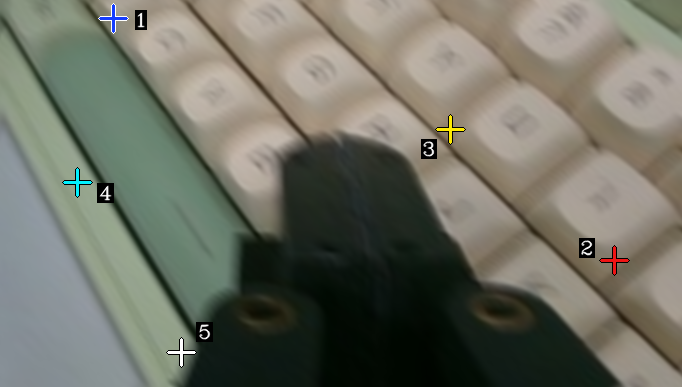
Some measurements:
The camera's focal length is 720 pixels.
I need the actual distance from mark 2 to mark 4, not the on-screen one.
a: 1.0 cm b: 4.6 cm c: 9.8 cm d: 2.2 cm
c
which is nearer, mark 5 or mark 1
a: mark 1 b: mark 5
b
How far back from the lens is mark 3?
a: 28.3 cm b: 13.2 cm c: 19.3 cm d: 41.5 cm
b
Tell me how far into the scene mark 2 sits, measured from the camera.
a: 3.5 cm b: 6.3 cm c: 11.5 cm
c
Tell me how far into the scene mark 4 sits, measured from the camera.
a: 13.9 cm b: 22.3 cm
a
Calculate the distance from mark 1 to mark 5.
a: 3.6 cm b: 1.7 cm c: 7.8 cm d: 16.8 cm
c
